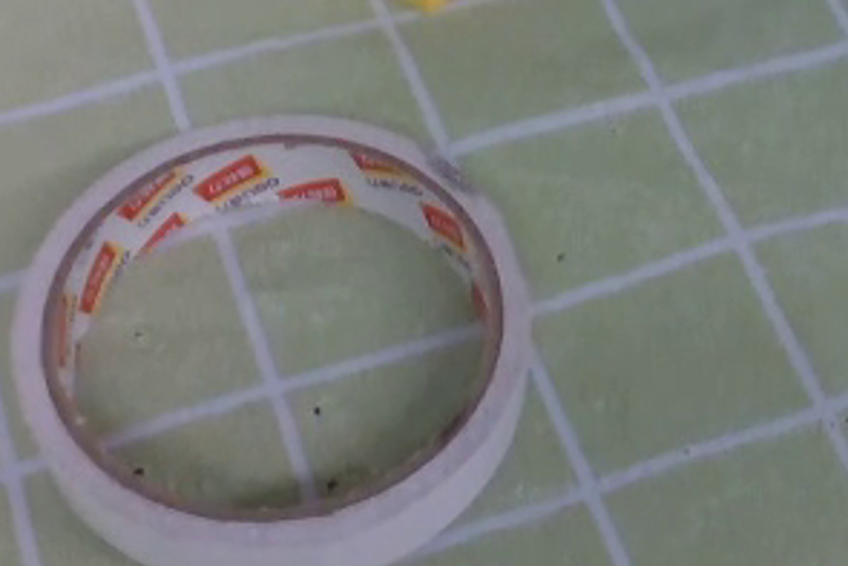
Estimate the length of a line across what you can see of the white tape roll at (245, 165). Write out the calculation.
True span ≈ 9.7 cm
Edge pixels: (12, 354), (527, 354)
Span in the image = 527 - 12 = 515 px
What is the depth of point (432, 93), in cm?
40.3
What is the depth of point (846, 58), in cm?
41.9
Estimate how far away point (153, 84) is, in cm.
40.0
